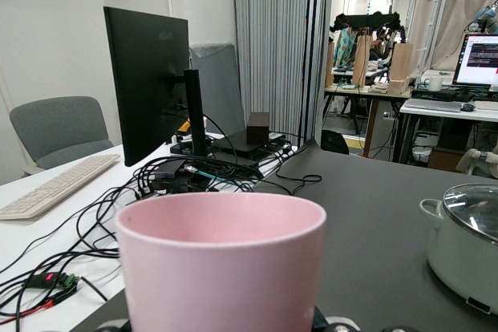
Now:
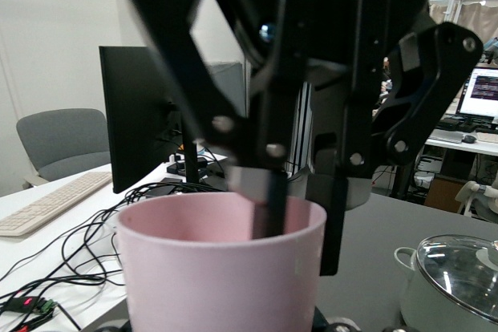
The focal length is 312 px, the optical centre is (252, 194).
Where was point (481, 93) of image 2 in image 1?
[477, 61]
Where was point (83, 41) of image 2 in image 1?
[71, 29]
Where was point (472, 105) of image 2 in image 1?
[469, 74]
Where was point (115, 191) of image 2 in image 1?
[126, 164]
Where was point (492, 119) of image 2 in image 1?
[489, 86]
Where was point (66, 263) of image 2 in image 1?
[83, 240]
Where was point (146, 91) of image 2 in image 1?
[151, 61]
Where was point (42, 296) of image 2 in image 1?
[63, 271]
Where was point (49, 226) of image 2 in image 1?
[58, 208]
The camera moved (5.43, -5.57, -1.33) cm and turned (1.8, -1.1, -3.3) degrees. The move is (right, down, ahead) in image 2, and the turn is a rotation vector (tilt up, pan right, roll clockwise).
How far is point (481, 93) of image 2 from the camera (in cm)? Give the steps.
Same point in image 1: (477, 61)
Lens distortion: small
With the camera's turn undone = (477, 61) rotated by (-1.8, 1.1, 3.3) degrees = (490, 84)
Shift in x = 490 − 481 = 9 px, too small to triangulate
Depth ≈ 208.1 cm
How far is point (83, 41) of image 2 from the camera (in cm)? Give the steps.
Same point in image 1: (71, 29)
Lens distortion: small
With the camera's turn undone = (71, 29) rotated by (-1.8, 1.1, 3.3) degrees = (91, 33)
Shift in x = 91 − 83 = 8 px, too small to triangulate
Depth ≈ 213.3 cm
